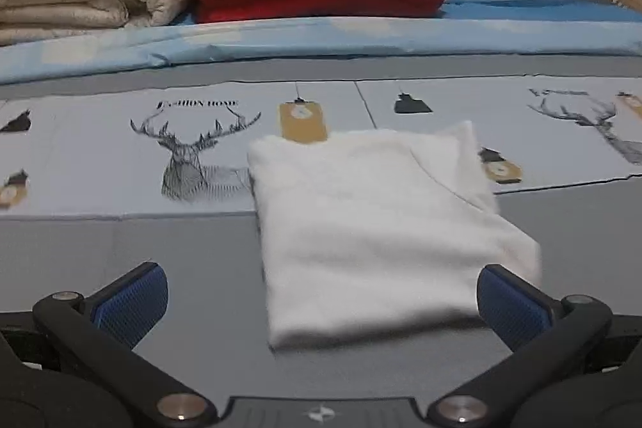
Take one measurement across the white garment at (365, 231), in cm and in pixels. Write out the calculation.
Physical size ≈ 22.3 cm
Opposite edges: (260, 243), (502, 216)
Size in the image = √((502 − 260)² + (243 − 216)²) = 244 px
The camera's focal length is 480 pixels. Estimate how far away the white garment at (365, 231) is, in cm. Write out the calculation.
Distance from the camera = focal length × physical size ÷ size in the image = 480 × 22.3 ÷ 244 = 43.9 cm
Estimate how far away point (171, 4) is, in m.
0.954
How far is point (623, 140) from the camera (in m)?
0.655
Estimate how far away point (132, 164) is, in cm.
58.2
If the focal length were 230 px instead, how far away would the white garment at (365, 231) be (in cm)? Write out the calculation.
Distance from the camera = focal length × physical size ÷ size in the image = 230 × 22.3 ÷ 244 = 21.0 cm
